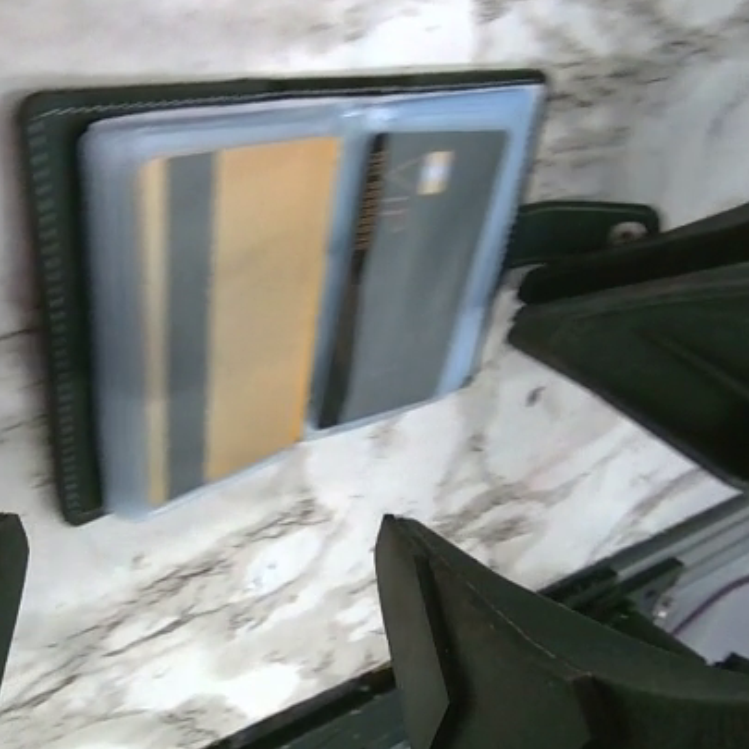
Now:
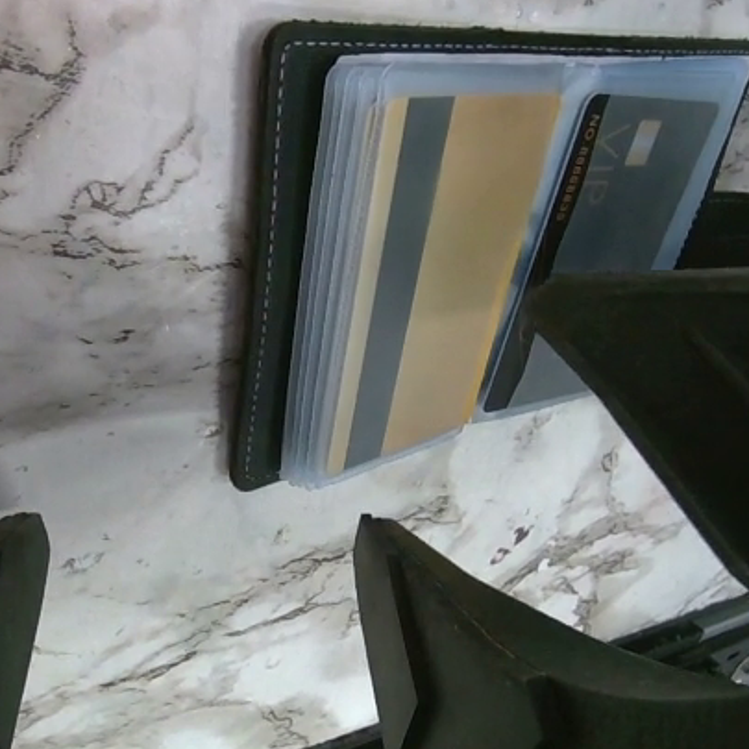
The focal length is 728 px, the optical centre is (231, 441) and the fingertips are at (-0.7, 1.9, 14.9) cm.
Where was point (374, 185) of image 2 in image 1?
[145, 242]
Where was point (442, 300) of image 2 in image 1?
[245, 337]
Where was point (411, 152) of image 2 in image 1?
[181, 207]
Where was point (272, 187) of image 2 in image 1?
[44, 259]
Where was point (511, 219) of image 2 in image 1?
[308, 254]
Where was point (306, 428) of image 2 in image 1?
[121, 468]
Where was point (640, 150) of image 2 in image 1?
[434, 179]
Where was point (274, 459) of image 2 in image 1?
[98, 500]
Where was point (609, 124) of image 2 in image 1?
[395, 159]
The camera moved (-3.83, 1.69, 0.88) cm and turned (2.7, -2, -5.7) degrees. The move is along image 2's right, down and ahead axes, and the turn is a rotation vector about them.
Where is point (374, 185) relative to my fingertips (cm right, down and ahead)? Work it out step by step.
Same point in image 1: (145, 242)
Lens distortion: small
With the camera's turn undone = (145, 242) rotated by (-2.7, 2, 5.7) degrees = (190, 273)
Disparity in x = 190 − 374 = -184 px
Pixels from centre = 190 − 231 = -41 px
Depth = (focal length × move right − pixels from centre × move ahead) / disparity = (728 × (-3.83) − (-41) × 0.88) / (-184) = (-2788.24 − (-36.08)) / (-184) = -2752.16 / (-184) = 15.0 cm
Right of the camera = (x − centre x) × depth / focal length = (374 − 231) × 15.0 / 728 = 2.9 cm
Down from the camera = (y − centre y) × depth / focal length = (185 − 441) × 15.0 / 728 = -5.3 cm
From the fingertips = (right, down, depth) − fingertips = (2.9, -5.3, 15.0) − (-0.7, 1.9, 14.9) = (3.6, -7.2, 0.1) cm
Would closing now pinch that exact spot? no
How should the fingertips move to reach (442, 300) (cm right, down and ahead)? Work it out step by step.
Same point in image 1: (245, 337)
Lens distortion: small
With the camera's turn undone = (245, 337) rotated by (-2.7, 2, 5.7) degrees = (279, 375)
Disparity in x = 279 − 442 = -163 px
Pixels from centre = 279 − 231 = 48 px
Depth = (focal length × move right − pixels from centre × move ahead) / disparity = (728 × (-3.83) − 48 × 0.88) / (-163) = (-2788.24 − 42.24) / (-163) = -2830.48 / (-163) = 17.4 cm
Right of the camera = (x − centre x) × depth / focal length = (442 − 231) × 17.4 / 728 = 5.0 cm
Down from the camera = (y − centre y) × depth / focal length = (300 − 441) × 17.4 / 728 = -3.4 cm
From the fingertips = (right, down, depth) − fingertips = (5.0, -3.4, 17.4) − (-0.7, 1.9, 14.9) = (5.7, -5.3, 2.5) cm
Would closing now pinch that exact spot? no
